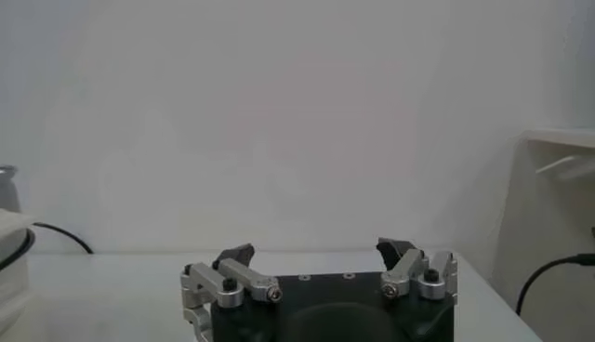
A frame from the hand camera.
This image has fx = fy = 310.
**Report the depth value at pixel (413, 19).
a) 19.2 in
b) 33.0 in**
a

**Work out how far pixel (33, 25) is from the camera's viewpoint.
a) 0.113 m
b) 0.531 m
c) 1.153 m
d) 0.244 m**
b

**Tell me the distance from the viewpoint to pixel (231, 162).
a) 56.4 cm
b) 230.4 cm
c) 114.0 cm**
a

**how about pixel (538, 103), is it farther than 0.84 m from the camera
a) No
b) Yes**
a

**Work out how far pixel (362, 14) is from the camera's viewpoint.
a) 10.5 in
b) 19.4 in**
b

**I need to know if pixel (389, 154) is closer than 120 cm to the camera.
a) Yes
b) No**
a

